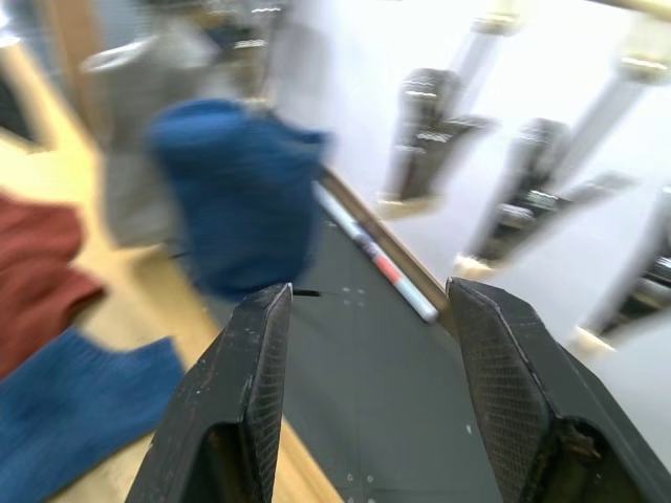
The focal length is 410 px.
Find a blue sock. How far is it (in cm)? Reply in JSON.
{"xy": [80, 400], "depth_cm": 25.5}
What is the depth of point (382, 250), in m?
1.26
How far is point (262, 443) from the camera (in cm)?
6.6
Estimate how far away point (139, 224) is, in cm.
30.0
